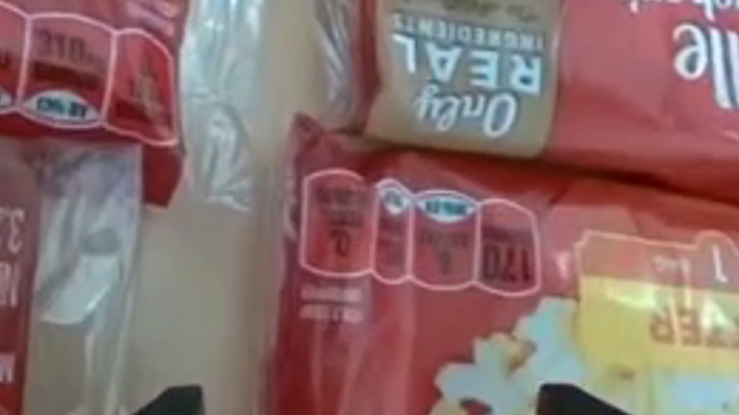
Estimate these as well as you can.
### If you measured straight from point 419,177 to point 595,146 with a ruler, what would you get (millimeters)? Number only.
29

### If you measured straight from point 640,27 to point 527,223 with a ruler, what would you get (millimeters)? Number only.
38

### If you measured straight from point 672,319 to point 132,75 with a ruler, what would you get (millimeters)? Number only.
91

### Which is nearer to the camera, would you say: point 640,27 or point 132,75?
point 132,75

### 300 mm — is point 419,177 closer than that to the camera? Yes or no?
yes

### How far off is point 46,18 from whoever took this picture (millimeters)? Number only.
108

### What is the distance between the camera and point 672,319 (millimeters)? Number only.
148

### Checking: how far is point 595,146 from my camera right now (millimeters)? Number only.
141

